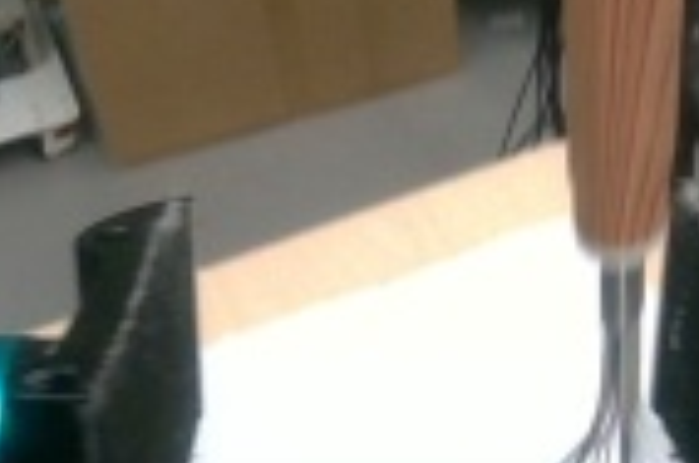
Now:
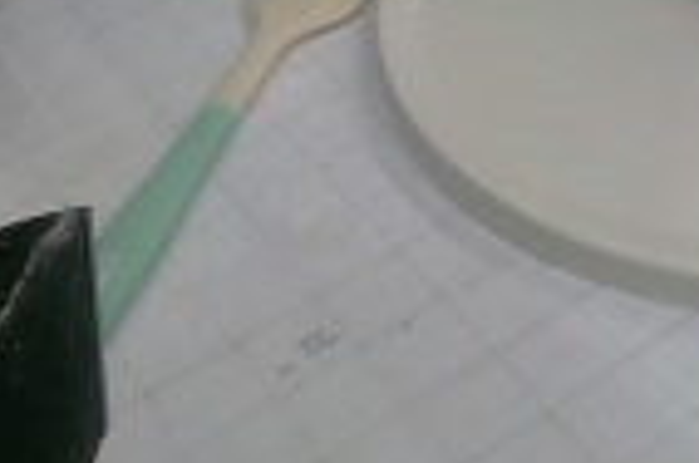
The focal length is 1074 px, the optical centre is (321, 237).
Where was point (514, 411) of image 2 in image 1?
out of view
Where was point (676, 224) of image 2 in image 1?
out of view
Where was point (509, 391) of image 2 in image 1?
out of view
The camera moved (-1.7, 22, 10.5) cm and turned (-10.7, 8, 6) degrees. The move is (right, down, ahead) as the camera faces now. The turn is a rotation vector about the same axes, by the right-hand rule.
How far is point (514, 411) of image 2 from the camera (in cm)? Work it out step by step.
In image 1: out of view, so can't triangulate
Depth by eye ≈ 23.4 cm
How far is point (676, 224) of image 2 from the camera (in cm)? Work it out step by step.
In image 1: out of view, so can't triangulate
Depth by eye ≈ 24.9 cm
